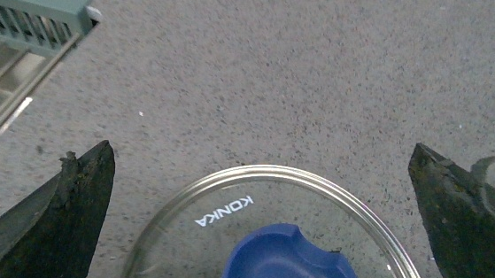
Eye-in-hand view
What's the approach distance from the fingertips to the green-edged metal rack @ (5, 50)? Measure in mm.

286 mm.

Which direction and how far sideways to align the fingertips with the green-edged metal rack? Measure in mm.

Left by 257 mm.

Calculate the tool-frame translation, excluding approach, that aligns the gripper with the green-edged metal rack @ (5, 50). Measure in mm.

Left by 257 mm, then down by 91 mm.

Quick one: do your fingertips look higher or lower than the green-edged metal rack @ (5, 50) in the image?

Lower.

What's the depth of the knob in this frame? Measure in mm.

148 mm.

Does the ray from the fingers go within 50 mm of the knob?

No.

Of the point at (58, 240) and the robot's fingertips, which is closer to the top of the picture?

The robot's fingertips.

